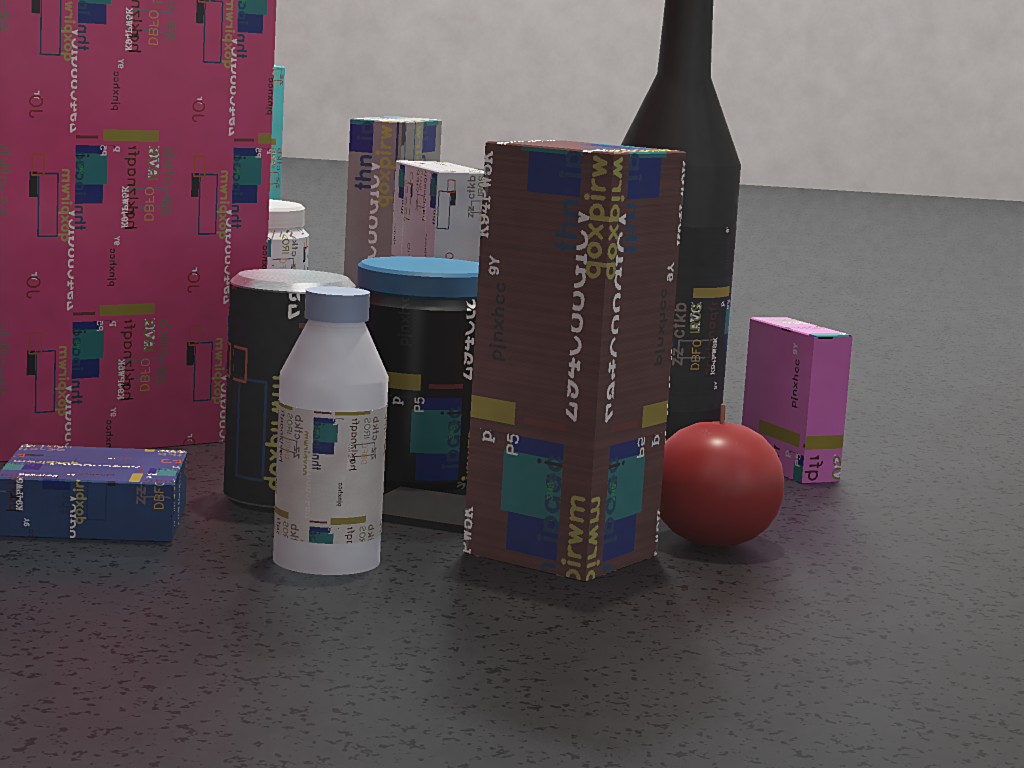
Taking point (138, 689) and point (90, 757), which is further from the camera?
point (138, 689)

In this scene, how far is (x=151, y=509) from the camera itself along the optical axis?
921mm

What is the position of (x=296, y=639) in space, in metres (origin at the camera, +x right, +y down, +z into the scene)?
(-0.090, 0.106, 0.788)

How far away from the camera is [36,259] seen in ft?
3.491

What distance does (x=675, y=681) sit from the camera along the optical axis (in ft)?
2.504

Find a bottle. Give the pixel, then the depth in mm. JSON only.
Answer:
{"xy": [331, 440], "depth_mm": 874}

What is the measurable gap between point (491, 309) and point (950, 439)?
1.662 feet

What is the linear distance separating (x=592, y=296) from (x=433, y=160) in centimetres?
50.4

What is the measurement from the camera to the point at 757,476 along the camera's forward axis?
0.951 m

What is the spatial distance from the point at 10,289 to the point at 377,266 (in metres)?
0.205

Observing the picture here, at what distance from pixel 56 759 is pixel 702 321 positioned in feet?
1.874

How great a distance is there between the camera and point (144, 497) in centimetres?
92.0

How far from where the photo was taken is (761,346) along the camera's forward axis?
1.173m

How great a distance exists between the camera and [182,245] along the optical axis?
111.8 centimetres

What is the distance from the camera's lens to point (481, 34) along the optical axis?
12.718 ft

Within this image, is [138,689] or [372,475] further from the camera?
[372,475]

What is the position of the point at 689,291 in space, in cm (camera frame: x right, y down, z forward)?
(10.4, -5.4, 111.5)
